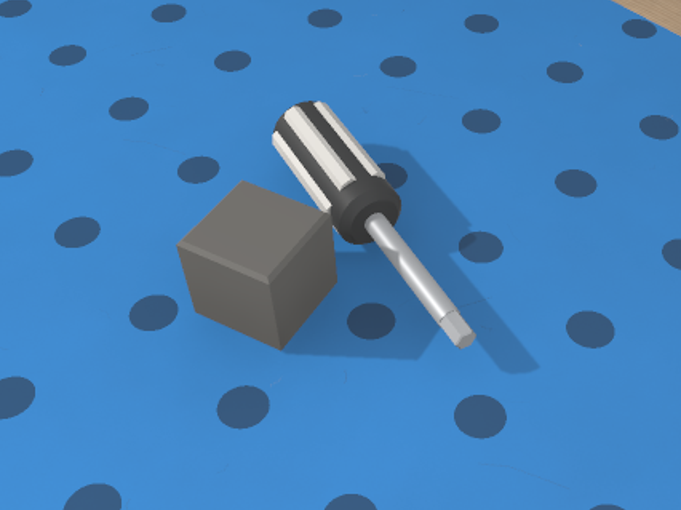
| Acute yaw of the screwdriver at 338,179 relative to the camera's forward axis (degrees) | 23 |
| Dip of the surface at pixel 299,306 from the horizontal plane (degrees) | 90 |
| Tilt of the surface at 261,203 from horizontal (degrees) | 0 |
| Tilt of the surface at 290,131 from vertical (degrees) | 37 |
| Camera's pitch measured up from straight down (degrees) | 44 |
